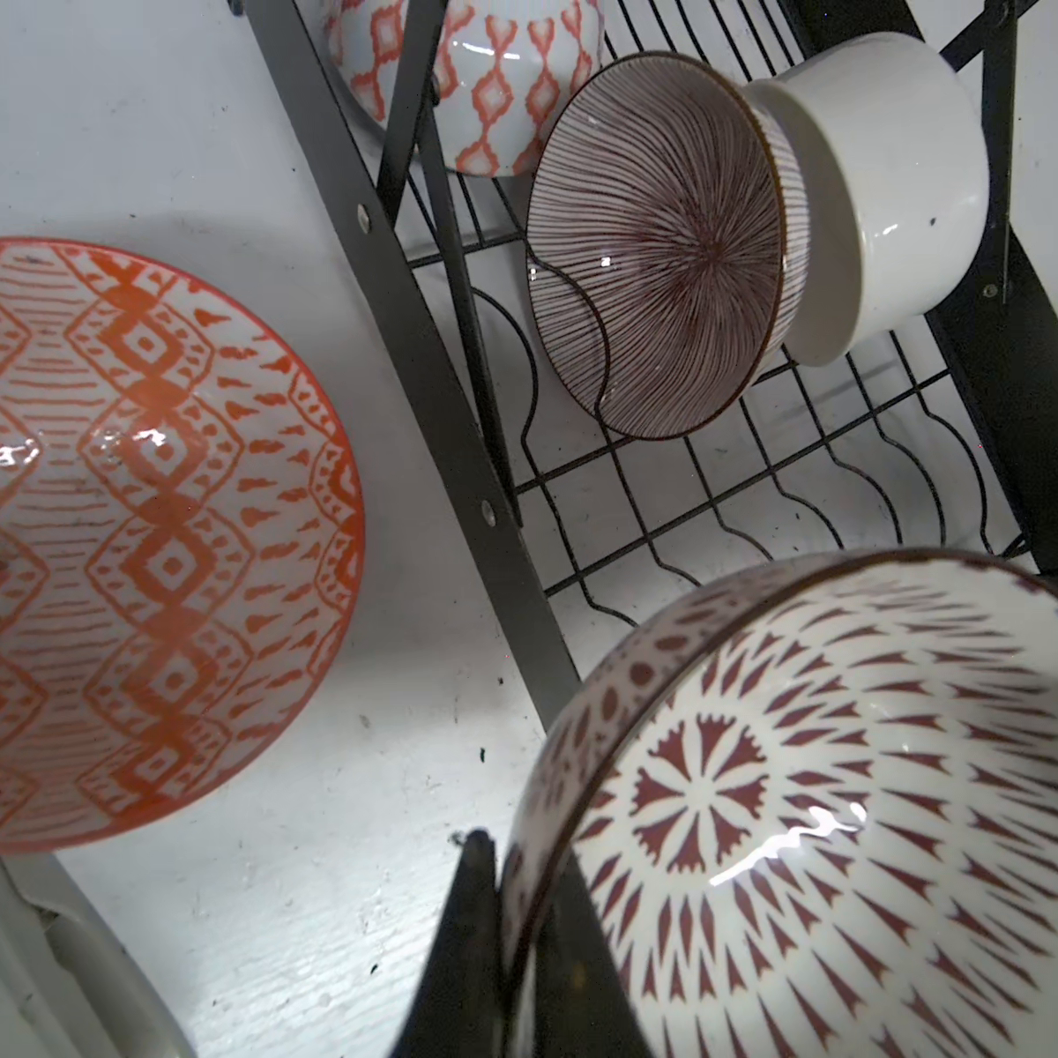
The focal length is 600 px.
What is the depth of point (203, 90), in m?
0.236
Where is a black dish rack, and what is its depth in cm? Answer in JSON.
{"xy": [942, 438], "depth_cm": 32.4}
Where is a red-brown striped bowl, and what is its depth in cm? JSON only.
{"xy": [666, 207], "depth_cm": 23.3}
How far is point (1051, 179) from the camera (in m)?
0.415
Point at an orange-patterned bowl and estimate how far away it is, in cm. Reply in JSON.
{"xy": [19, 523], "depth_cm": 15.4}
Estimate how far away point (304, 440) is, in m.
0.154
